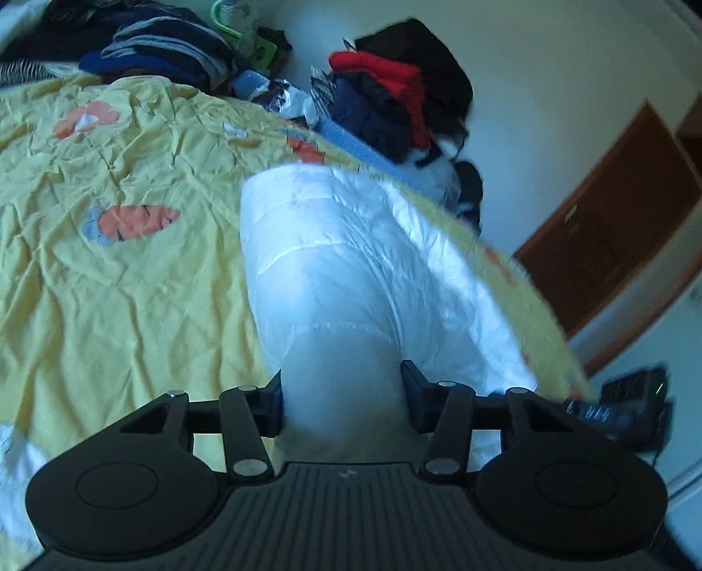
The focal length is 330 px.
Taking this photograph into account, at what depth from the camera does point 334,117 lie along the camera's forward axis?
1428 mm

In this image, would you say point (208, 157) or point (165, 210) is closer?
point (165, 210)

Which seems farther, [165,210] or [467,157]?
[467,157]

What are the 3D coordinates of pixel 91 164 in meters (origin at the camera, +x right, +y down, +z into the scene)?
(-0.263, -0.131, 0.240)

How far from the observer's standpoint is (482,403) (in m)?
0.092

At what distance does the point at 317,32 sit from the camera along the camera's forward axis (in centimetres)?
191.8

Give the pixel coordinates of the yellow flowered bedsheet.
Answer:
[110, 286]

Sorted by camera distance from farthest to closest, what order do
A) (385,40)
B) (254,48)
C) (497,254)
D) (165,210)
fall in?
(254,48)
(385,40)
(497,254)
(165,210)

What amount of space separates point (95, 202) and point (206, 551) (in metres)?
0.305

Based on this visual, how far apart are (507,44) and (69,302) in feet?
8.202

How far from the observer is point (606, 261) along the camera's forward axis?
185.7 centimetres

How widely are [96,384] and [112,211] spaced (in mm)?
168

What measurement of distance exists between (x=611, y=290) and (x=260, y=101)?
256.9cm

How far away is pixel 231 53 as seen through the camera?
52.9 centimetres

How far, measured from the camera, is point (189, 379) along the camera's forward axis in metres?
0.189

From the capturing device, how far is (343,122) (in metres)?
1.430

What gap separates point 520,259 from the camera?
6.970 ft

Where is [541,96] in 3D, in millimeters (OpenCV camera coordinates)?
(1276, -1296, 1609)
